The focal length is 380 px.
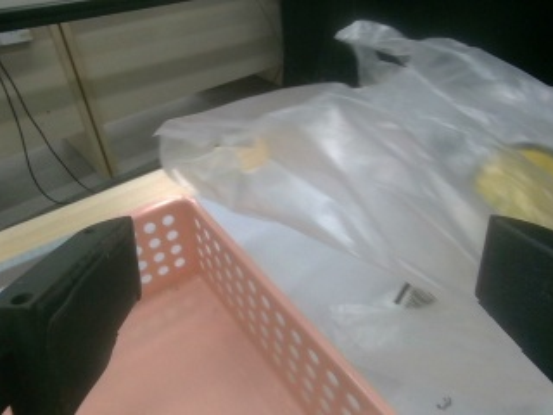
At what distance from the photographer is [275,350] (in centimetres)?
24.9

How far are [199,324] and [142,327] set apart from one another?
0.147 ft

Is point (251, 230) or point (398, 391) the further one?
point (251, 230)

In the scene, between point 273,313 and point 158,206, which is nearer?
point 273,313

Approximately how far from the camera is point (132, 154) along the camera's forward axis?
1.663 metres

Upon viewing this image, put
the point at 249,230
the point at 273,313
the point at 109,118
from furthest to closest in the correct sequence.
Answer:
1. the point at 109,118
2. the point at 249,230
3. the point at 273,313

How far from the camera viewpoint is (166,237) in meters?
0.297

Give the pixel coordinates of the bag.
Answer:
[387, 165]

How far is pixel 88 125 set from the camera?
4.562 ft

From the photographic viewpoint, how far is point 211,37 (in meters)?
1.566

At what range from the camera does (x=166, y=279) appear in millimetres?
317

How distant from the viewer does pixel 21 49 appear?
44.55 inches

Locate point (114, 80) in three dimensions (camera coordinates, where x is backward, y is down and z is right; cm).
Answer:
(-138.6, -47.5, -60.4)

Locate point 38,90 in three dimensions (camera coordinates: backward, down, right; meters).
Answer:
(-1.219, -0.386, -0.786)

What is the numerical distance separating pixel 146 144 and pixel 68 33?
593 mm

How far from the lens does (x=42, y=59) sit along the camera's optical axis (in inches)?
46.61

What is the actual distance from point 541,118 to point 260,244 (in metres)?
0.257

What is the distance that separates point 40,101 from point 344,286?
4.337ft
